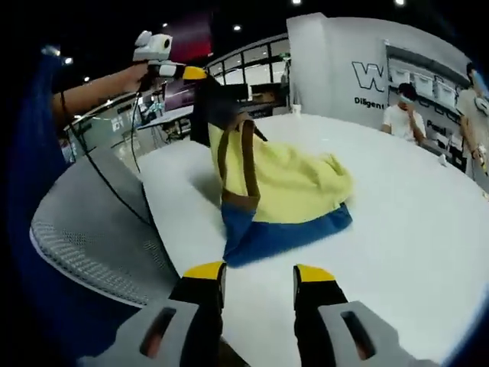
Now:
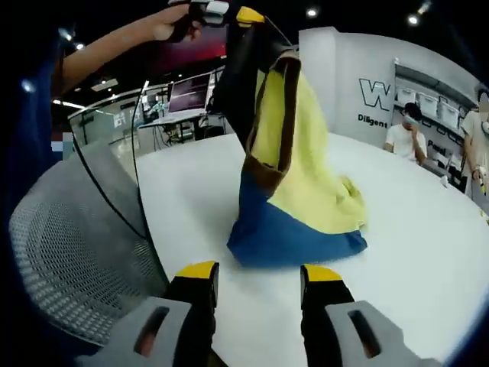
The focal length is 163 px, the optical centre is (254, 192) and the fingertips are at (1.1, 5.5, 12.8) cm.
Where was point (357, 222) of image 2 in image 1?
[336, 201]
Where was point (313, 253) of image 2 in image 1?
[299, 239]
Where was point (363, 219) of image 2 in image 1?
[346, 194]
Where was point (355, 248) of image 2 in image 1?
[340, 225]
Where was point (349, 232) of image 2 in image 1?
[331, 212]
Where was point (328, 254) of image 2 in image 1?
[314, 235]
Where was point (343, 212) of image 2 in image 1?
[323, 195]
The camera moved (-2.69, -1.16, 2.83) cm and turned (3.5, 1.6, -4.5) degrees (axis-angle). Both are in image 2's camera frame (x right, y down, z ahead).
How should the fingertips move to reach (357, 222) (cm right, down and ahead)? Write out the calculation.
Same point in image 1: (336, 201)
Lens distortion: too large to triangulate
Depth by eye ≈ 22.4 cm
Right of the camera ≈ 16.8 cm
Down from the camera ≈ 4.9 cm
From the fingertips = (right, down, depth) - fingertips = (16.8, 4.9, 22.4) - (1.1, 5.5, 12.8) = (15.7, -0.6, 9.6) cm
Between the fingers? no
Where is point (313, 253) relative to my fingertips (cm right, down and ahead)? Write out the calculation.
Same point in image 1: (299, 239)
Lens distortion: too large to triangulate
Depth by eye ≈ 17.9 cm
Right of the camera ≈ 7.2 cm
Down from the camera ≈ 7.4 cm
From the fingertips = (right, down, depth) - fingertips = (7.2, 7.4, 17.9) - (1.1, 5.5, 12.8) = (6.1, 1.9, 5.1) cm
Between the fingers? no
